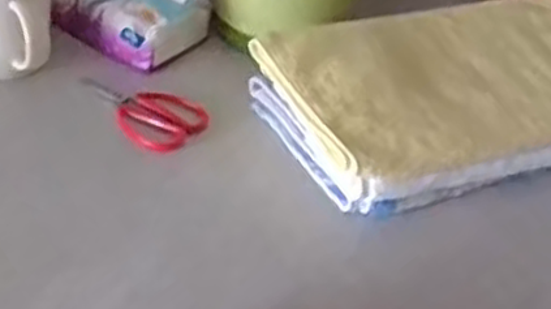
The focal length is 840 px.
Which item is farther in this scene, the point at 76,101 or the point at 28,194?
the point at 76,101

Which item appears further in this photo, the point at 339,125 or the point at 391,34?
the point at 391,34

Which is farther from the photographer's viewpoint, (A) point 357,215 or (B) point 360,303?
(A) point 357,215

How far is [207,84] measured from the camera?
2.506 feet

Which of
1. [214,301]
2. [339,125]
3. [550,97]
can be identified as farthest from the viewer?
[550,97]

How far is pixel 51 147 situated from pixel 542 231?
0.388 metres

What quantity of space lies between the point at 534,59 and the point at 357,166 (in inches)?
9.57

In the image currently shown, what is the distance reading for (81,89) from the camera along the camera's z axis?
2.369 feet

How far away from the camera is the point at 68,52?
754 mm

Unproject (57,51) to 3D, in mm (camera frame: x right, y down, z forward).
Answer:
(-197, -94, 754)

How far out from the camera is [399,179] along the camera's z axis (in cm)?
64.6

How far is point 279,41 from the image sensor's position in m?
0.720

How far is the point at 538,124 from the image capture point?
71.8cm

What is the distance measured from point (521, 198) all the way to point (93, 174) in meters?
0.336

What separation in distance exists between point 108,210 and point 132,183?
36mm

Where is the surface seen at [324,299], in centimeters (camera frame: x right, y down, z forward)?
(3.5, 10.3, 60.6)

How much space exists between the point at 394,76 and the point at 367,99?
1.79 inches

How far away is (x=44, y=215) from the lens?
614 mm

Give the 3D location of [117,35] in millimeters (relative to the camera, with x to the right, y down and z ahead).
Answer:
(-141, -106, 752)

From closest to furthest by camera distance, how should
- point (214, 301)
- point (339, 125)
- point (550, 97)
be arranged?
point (214, 301)
point (339, 125)
point (550, 97)

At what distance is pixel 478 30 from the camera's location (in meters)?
0.804

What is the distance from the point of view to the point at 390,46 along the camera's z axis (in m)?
0.750

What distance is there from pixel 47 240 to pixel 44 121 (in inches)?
5.32
